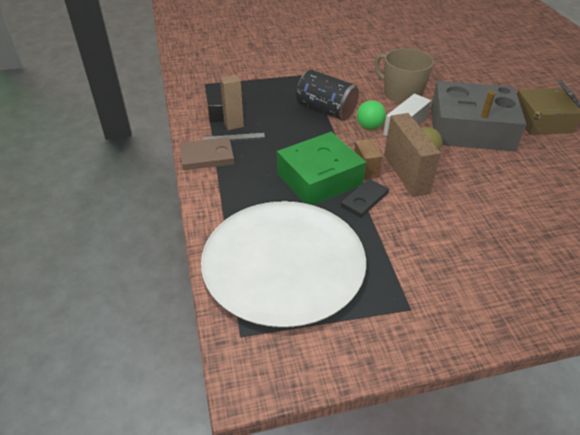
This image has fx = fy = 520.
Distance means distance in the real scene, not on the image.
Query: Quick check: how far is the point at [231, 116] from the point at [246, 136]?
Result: 0.05 m
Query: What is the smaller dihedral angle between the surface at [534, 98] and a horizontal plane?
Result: 0°
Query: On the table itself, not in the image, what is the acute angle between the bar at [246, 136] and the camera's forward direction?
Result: 82°
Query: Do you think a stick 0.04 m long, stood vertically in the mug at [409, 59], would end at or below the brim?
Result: yep
